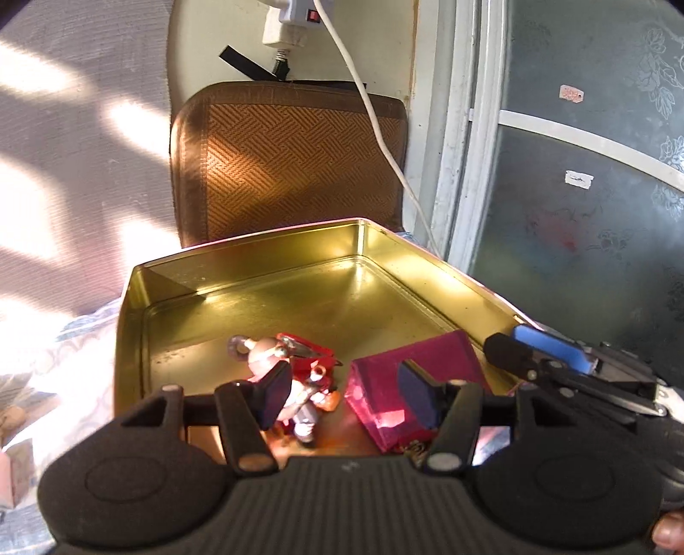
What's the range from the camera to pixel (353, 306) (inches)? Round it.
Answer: approx. 15 in
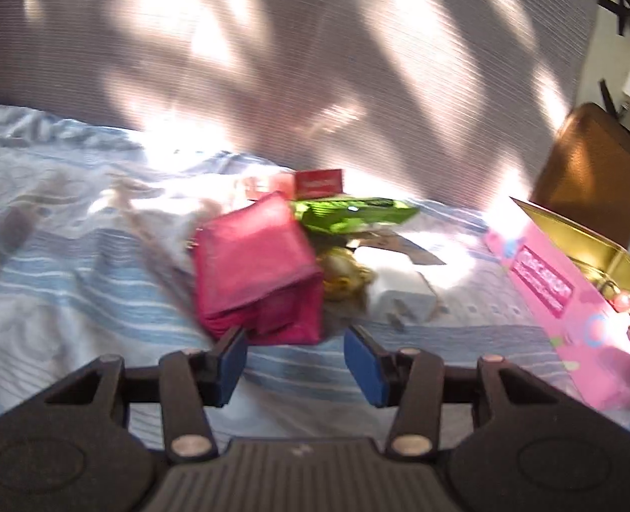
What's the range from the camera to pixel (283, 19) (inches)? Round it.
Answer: approx. 13 in
